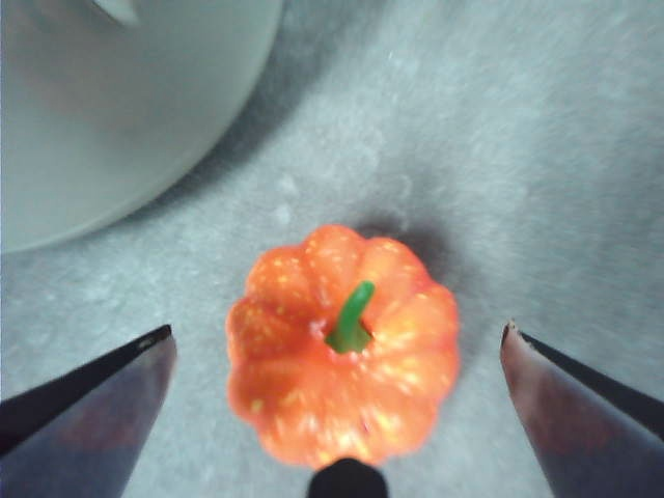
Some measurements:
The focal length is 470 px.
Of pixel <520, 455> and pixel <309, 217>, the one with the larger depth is pixel <309, 217>.
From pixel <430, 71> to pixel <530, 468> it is 174 millimeters.
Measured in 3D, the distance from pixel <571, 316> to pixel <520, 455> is 58 millimeters.
